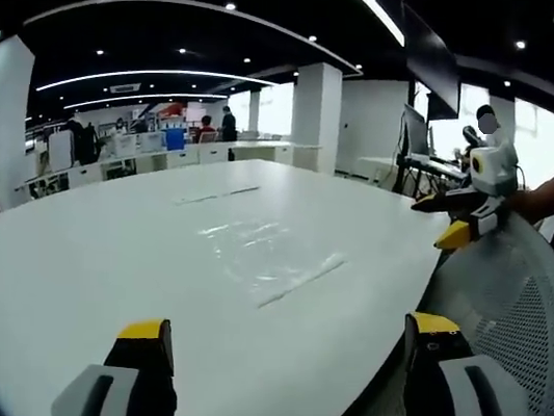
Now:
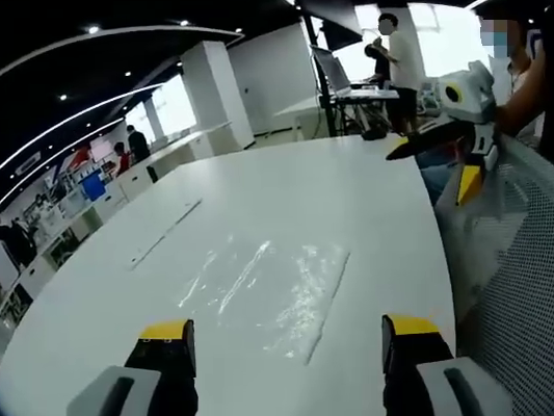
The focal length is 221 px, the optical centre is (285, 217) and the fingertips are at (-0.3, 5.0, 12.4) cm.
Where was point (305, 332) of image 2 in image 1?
[272, 290]
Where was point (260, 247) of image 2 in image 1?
[280, 229]
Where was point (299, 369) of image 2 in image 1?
[251, 307]
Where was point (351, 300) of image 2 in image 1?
[323, 287]
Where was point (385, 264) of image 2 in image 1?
[366, 279]
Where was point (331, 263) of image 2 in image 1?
[325, 260]
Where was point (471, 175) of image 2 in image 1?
[456, 227]
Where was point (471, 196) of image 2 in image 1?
[455, 246]
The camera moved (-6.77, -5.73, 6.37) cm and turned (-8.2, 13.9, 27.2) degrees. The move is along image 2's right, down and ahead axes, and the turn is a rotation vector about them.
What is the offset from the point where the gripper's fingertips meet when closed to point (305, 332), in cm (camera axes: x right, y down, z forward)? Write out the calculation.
In image 1: (272, 290)
Lens distortion: too large to triangulate
Depth ≈ 21.5 cm
Right of the camera ≈ 2.2 cm
Down from the camera ≈ 12.5 cm
From the fingertips = (right, down, depth) - fingertips = (2.2, 12.5, 21.5) - (-0.3, 5.0, 12.4) = (2.5, 7.5, 9.1) cm
Between the fingers? no
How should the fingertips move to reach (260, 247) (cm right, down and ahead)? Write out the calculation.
In image 1: (280, 229)
Lens distortion: small
Corrected for the turn = (280, 229) rotated by (8.2, -13.9, -27.2) degrees = (226, 212)
Disparity in y = 212 - 247 = -35 px
Pixels from centre = 212 - 217 = -5 px
Depth = (focal length × move down - pixels from centre × move ahead) / disparity = (221 × (-5.73) - (-5) × 6.37) / (-35) = (-1266.33 - (-31.85)) / (-35) = -1234.48 / (-35) = 35.3 cm
Right of the camera = (x - centre x) × depth / focal length = (260 - 285) × 35.3 / 221 = -4.0 cm
Down from the camera = (y - centre y) × depth / focal length = (247 - 217) × 35.3 / 221 = 4.8 cm
From the fingertips = (right, down, depth) - fingertips = (-4.0, 4.8, 35.3) - (-0.3, 5.0, 12.4) = (-3.7, -0.2, 22.9) cm
Between the fingers? no
